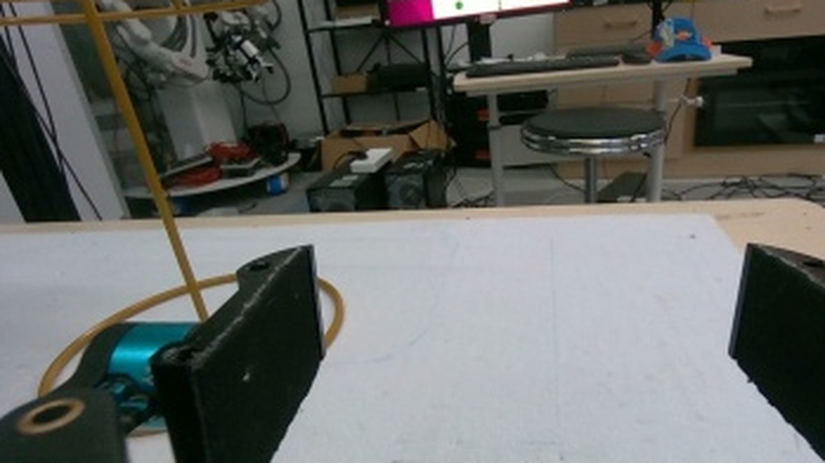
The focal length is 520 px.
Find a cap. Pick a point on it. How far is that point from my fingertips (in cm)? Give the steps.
Where the fingertips would meet: at (513, 281), depth ~ 11.2 cm
Cap: at (679, 43), depth ~ 145.4 cm
Forward = object depth - fingertip depth = 145.4 - 11.2 = 134.2 cm
Right of the fingertips ~ 58.0 cm
Down from the fingertips ~ -59.9 cm
Total distance = sqrt(forward**2 + right**2 + down**2) = sqrt(134.2**2 + 58.0**2 + (-59.9)**2) = 158.0 cm
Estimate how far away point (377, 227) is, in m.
0.437
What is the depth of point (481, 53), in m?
1.780
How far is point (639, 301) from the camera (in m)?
0.294
